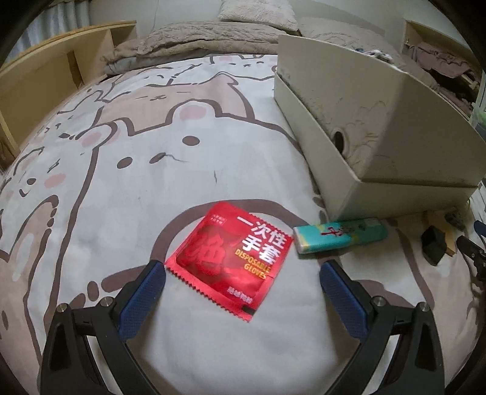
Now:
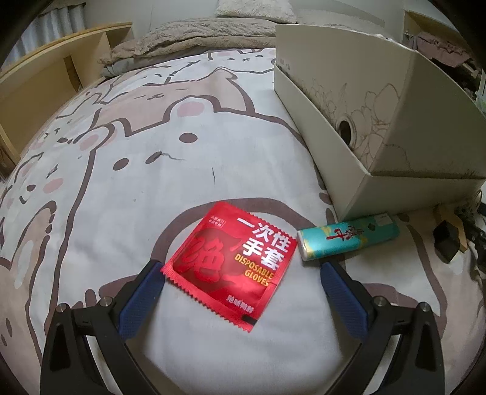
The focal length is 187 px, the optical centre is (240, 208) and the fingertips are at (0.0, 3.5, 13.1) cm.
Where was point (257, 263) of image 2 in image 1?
[256, 257]
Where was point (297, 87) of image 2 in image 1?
[296, 97]
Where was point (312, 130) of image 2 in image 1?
[309, 138]
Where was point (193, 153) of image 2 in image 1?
[196, 156]
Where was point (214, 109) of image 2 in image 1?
[215, 114]
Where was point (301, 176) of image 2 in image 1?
[297, 180]
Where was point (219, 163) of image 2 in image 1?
[220, 165]
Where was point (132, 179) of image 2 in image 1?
[136, 177]
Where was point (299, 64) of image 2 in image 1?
[299, 75]
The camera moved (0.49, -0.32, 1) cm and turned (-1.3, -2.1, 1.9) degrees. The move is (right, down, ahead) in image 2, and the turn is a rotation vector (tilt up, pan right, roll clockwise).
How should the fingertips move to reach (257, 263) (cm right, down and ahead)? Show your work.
Same point in image 1: (256, 257)
Lens distortion: small
Corrected for the turn = (256, 257) rotated by (1.3, 2.1, -1.9) degrees = (264, 252)
Parallax in y = 252 - 263 = -11 px
Pixels from centre = 252 - 208 = 44 px
Depth = (focal length · move down - pixels from centre · move ahead) / parallax = (187 · (-0.32) - 44 · 1) / (-11) = (-59.84 - 44) / (-11) = -103.84 / (-11) = 9.4 cm
Right of the camera = (x - centre x) · depth / focal length = (257 - 240) · 9.4 / 187 = 0.9 cm
Down from the camera = (y - centre y) · depth / focal length = (263 - 208) · 9.4 / 187 = 2.8 cm
From the fingertips = (right, down, depth) - fingertips = (0.9, 2.8, 9.4) - (0.0, 3.5, 13.1) = (0.9, -0.7, -3.7) cm
Would closing now pinch that exact spot? maybe
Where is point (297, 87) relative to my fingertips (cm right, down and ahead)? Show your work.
Same point in image 1: (296, 97)
Lens distortion: too large to triangulate
Depth ≈ 16.0 cm
Right of the camera ≈ 6.0 cm
Down from the camera ≈ -12.7 cm
From the fingertips = (right, down, depth) - fingertips = (6.0, -12.7, 16.0) - (0.0, 3.5, 13.1) = (6.0, -16.2, 2.9) cm
Would closing now pinch that exact spot? no
